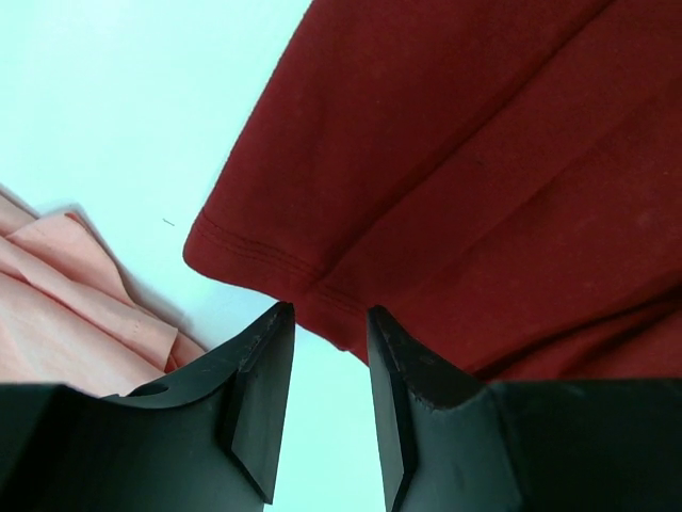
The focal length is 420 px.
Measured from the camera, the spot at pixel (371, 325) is 12 centimeters away.
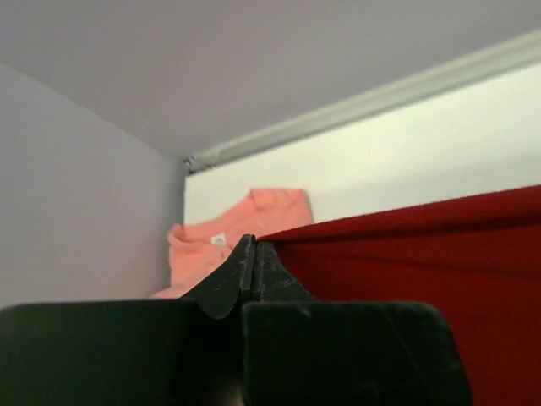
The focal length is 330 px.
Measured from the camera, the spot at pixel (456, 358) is 3 centimeters away.
